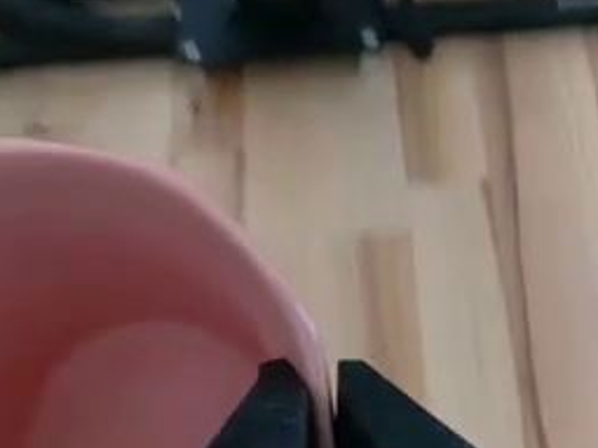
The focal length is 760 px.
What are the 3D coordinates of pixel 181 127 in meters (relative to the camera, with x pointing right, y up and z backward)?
(-0.071, 0.057, -0.457)

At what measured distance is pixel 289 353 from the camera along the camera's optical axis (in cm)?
10.3

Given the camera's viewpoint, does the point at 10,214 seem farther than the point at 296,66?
No

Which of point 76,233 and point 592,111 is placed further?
point 592,111

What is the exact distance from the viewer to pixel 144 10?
1.618ft

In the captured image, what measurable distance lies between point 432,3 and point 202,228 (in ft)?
1.329

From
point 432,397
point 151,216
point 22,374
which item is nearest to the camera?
point 151,216

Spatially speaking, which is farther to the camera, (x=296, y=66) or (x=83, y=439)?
(x=296, y=66)

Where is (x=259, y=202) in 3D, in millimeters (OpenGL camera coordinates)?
(-23, 12, -430)

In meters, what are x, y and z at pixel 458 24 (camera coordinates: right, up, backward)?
(0.095, 0.120, -0.473)

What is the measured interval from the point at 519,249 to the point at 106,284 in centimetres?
31.2

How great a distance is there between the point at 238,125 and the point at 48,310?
328 mm

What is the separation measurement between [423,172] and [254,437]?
0.366m

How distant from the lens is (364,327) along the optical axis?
391 mm

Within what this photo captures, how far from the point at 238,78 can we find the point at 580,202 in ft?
0.693

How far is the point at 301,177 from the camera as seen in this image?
17.18 inches

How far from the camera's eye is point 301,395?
92 mm

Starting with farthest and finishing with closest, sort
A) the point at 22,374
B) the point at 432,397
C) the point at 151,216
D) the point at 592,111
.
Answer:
the point at 592,111 → the point at 432,397 → the point at 22,374 → the point at 151,216

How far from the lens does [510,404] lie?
0.368 m

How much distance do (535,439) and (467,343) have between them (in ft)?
0.181

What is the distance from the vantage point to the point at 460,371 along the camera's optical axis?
0.378 meters

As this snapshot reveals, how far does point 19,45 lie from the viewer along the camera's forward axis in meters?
0.479

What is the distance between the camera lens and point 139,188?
11.1cm
